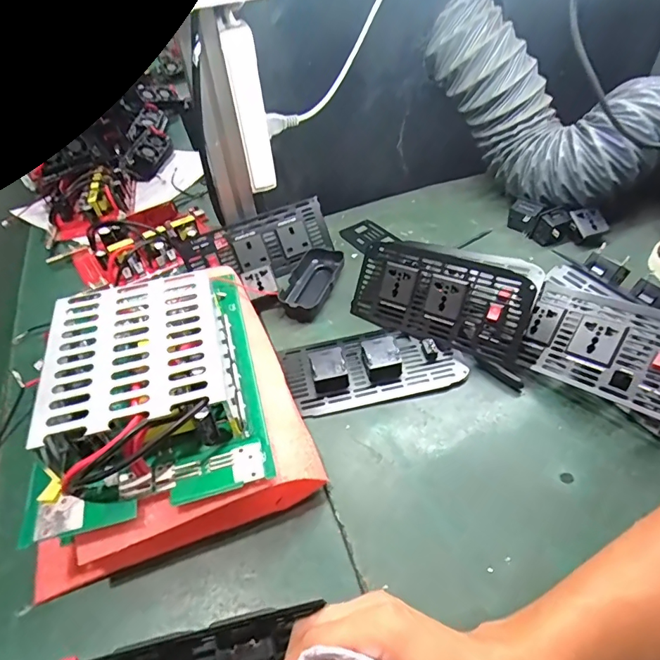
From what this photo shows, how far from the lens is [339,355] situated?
465 mm

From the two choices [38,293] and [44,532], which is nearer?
[44,532]

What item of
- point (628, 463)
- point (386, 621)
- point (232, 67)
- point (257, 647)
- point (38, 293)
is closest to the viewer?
point (386, 621)

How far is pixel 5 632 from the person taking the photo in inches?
13.15

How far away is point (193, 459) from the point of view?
14.21 inches

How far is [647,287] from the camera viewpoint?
46.3 centimetres

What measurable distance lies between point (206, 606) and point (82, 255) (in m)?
0.506

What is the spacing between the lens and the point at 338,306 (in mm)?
551

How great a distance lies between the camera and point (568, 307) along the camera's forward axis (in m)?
0.447

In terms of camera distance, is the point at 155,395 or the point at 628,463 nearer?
the point at 155,395

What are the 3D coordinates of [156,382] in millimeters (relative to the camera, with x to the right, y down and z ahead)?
(-133, 40, 351)

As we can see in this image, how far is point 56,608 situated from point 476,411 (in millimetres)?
384

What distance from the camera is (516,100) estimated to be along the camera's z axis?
1.890ft

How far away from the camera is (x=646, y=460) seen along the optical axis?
0.395 metres

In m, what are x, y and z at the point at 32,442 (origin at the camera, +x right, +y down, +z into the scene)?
(-0.207, 0.078, 0.317)

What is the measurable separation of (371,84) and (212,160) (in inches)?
8.52

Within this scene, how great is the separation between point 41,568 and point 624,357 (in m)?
0.518

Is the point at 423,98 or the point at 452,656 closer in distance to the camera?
the point at 452,656

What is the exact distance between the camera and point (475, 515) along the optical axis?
37.4 cm

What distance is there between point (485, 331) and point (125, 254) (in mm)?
468

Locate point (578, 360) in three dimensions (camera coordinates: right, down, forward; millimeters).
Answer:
(231, 28, 425)

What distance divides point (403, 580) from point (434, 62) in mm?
585

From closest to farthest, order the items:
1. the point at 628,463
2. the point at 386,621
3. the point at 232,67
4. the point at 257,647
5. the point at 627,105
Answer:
the point at 386,621, the point at 257,647, the point at 628,463, the point at 232,67, the point at 627,105
